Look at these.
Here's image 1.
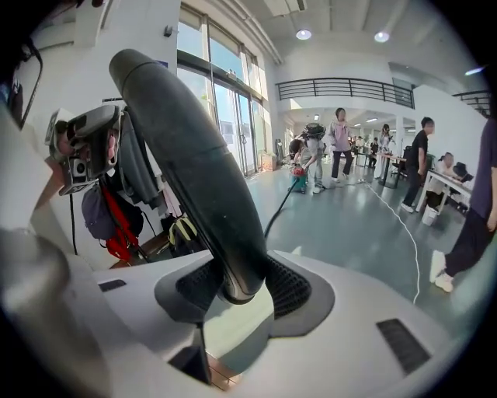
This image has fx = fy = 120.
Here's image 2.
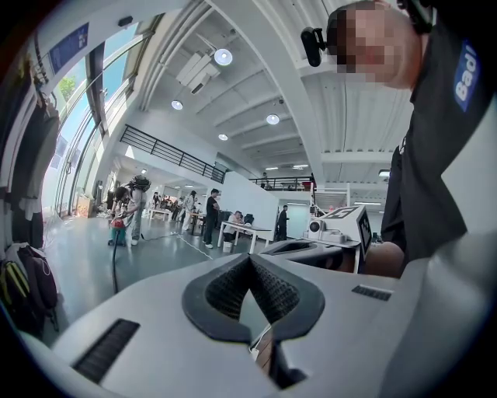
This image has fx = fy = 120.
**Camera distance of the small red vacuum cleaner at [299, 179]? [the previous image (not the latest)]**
6.5 ft

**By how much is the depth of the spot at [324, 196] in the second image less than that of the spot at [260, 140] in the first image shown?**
6.4 ft

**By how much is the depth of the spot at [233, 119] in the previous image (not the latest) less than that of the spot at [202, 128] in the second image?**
12.0 ft

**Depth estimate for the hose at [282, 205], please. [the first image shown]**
5.8 ft

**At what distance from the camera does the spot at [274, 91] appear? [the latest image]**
12.9 ft

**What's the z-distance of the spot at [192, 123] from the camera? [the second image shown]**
18.4 ft

